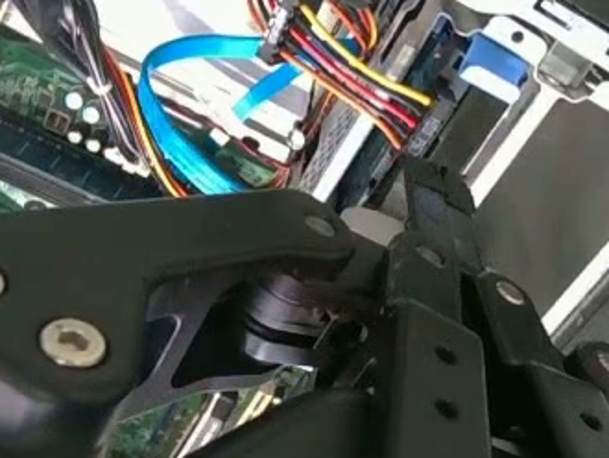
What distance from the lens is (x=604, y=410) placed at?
0.095 metres

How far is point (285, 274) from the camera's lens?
0.106 meters

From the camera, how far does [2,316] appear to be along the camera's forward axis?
0.072m

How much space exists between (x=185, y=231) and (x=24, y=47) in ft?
0.955

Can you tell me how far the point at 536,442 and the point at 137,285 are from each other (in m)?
0.054

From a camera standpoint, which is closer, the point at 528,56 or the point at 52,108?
the point at 528,56

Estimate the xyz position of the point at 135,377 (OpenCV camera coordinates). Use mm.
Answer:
(-16, 15, 74)

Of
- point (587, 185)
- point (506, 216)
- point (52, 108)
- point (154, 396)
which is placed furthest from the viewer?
point (52, 108)

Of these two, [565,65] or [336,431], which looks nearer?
[336,431]

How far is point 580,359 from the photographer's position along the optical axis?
115mm

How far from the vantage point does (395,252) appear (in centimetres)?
12.3

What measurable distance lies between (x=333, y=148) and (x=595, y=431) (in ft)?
0.510

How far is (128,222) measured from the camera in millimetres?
93

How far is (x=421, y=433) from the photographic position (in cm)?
7.5

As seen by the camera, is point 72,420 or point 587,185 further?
point 587,185

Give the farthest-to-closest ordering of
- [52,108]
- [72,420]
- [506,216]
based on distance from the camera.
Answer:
[52,108], [506,216], [72,420]

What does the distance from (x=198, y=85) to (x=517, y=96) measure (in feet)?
0.667

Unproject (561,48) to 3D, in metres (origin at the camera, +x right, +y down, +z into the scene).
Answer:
(0.069, -0.048, 0.190)

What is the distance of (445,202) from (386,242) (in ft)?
0.081

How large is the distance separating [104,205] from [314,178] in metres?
0.150

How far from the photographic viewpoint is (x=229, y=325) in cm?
10.8

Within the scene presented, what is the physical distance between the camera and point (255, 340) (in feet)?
0.354

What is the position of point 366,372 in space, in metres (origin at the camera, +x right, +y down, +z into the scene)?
(0.008, 0.018, 0.093)
